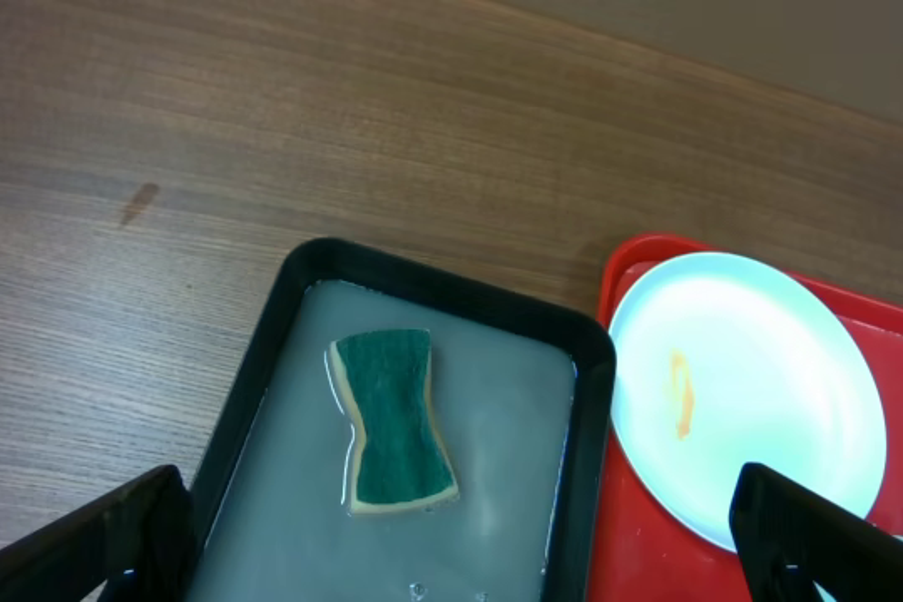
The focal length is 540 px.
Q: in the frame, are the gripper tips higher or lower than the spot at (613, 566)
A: higher
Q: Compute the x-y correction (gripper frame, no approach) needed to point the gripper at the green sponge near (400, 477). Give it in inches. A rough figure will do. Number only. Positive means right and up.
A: [-1, -5]
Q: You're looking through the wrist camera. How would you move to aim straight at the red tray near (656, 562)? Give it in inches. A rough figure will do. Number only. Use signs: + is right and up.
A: [4, -7]
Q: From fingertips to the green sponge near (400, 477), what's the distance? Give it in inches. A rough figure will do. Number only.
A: 7
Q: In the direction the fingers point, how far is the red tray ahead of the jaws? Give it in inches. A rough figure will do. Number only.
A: 5
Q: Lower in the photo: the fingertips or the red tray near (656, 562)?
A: the red tray near (656, 562)
